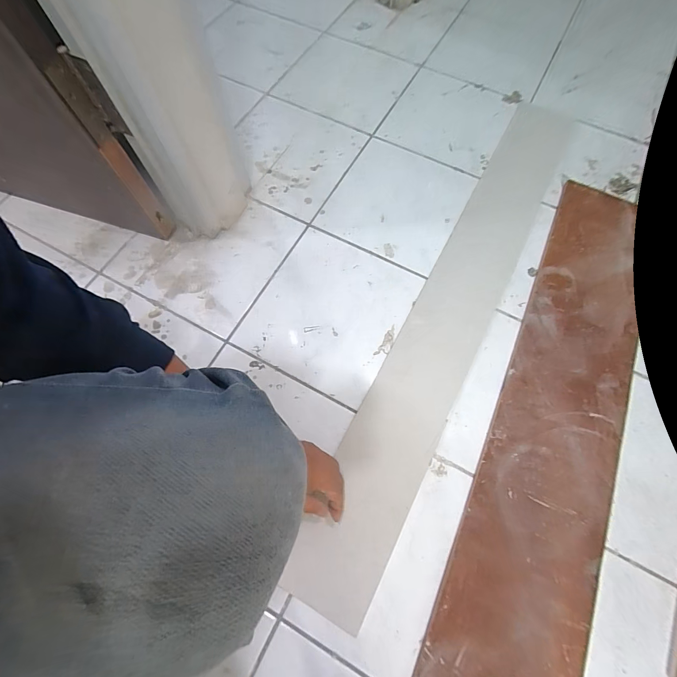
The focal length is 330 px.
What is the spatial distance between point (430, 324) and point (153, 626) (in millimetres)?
565

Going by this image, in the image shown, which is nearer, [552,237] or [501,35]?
[552,237]

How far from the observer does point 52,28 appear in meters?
0.357

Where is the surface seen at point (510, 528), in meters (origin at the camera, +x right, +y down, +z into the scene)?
(0.255, 0.281, 0.487)

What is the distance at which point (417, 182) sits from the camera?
738 millimetres

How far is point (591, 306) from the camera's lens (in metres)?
0.636

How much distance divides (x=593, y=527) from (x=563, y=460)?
0.096 m

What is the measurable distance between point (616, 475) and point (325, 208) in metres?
0.703

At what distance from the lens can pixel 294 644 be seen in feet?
1.468

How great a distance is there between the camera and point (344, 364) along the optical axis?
58.3 centimetres

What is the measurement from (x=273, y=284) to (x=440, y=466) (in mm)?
438

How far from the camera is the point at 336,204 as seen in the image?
709 mm

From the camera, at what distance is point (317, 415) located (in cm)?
55.4

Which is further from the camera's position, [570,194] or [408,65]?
[408,65]

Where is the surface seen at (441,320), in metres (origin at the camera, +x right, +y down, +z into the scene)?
(0.191, -0.034, 0.607)

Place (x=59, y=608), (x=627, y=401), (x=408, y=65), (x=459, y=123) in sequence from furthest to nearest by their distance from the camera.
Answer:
1. (x=408, y=65)
2. (x=459, y=123)
3. (x=627, y=401)
4. (x=59, y=608)

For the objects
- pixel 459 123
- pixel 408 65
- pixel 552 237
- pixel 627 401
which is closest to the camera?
pixel 627 401

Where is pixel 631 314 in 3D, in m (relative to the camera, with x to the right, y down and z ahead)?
(0.564, -0.046, 0.632)

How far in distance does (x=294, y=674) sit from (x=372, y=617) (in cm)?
12.2

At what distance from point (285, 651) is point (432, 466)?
1.058 feet

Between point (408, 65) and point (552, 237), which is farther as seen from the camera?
point (408, 65)

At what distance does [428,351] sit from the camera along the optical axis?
585mm

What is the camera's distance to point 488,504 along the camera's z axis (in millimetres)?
499
